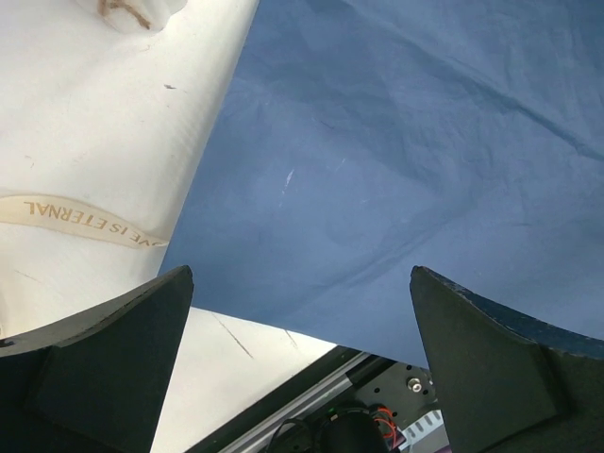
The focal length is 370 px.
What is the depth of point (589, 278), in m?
0.40
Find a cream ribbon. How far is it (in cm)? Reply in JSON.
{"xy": [59, 214], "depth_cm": 27.6}
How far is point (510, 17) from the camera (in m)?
0.31
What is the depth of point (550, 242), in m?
0.38
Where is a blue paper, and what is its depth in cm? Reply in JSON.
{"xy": [393, 136], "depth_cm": 31.1}
